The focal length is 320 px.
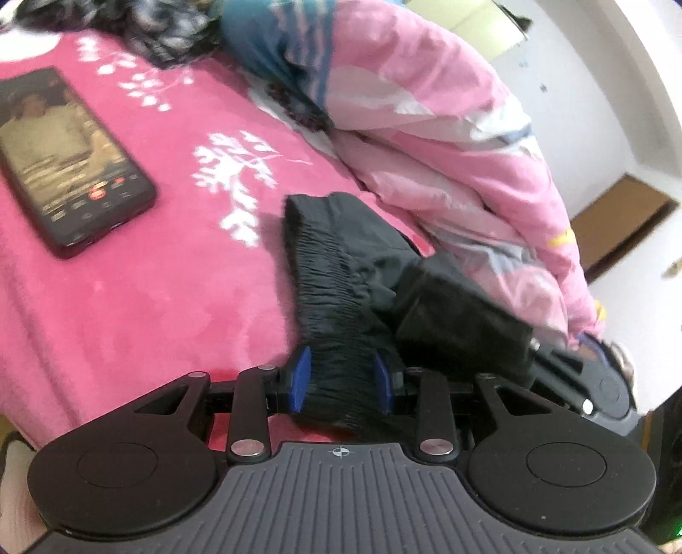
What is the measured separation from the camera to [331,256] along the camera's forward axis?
0.629 ft

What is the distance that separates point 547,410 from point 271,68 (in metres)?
0.475

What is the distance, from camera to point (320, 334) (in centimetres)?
15.8

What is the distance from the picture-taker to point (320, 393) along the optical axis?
142 millimetres

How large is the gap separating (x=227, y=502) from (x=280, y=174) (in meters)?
0.281

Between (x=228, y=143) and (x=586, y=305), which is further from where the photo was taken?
(x=586, y=305)

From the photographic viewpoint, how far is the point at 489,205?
0.509 metres

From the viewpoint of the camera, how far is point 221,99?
29.1 centimetres

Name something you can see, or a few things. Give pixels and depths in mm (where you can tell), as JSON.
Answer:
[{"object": "black garment", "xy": [341, 264], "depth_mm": 190}, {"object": "phone", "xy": [64, 161]}, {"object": "pink bedspread", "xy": [149, 298], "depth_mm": 125}]

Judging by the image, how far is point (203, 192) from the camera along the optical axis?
0.187m

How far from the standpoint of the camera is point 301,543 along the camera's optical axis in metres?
0.038

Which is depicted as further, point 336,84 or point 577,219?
point 577,219

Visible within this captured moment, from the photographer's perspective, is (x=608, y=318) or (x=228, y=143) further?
(x=608, y=318)

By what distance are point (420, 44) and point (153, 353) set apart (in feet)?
1.416

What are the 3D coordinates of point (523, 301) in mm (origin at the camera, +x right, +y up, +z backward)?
(385, -42, -602)

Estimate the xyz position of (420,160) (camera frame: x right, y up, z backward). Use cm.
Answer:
(11.8, 18.3, -45.2)

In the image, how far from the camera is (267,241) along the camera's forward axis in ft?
0.675

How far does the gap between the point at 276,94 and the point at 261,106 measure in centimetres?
8.4
